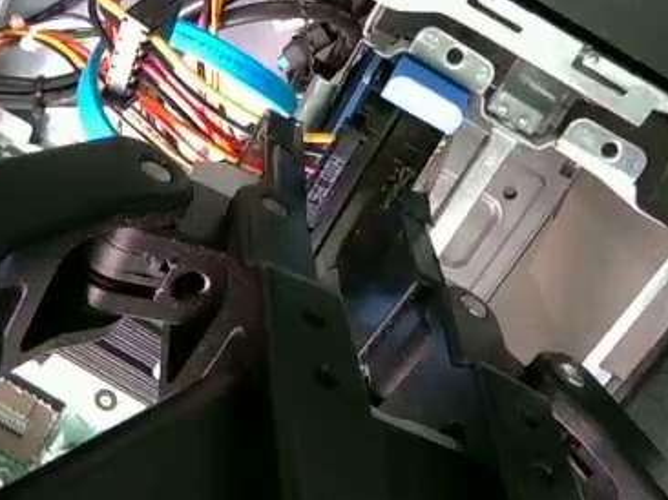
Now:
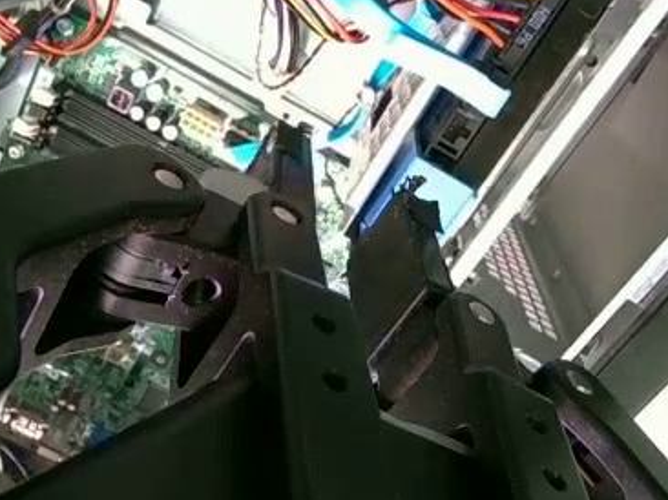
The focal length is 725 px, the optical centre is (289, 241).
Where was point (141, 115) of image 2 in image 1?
hidden
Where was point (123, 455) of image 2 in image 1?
on the gripper
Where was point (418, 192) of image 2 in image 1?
hidden
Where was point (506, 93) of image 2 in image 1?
hidden
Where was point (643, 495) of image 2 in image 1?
on the gripper
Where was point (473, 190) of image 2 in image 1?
hidden
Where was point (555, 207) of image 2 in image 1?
hidden
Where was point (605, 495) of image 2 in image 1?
on the gripper
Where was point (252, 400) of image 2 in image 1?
on the gripper
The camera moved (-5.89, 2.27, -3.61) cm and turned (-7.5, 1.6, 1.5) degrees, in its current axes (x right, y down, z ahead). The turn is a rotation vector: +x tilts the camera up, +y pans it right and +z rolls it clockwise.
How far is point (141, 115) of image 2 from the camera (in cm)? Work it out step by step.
Same point in image 1: hidden, so can't triangulate
Depth ≈ 35.1 cm
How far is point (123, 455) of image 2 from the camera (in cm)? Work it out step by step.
Same point in image 1: it moves with the camera, so can't triangulate
Depth ≈ 6.9 cm
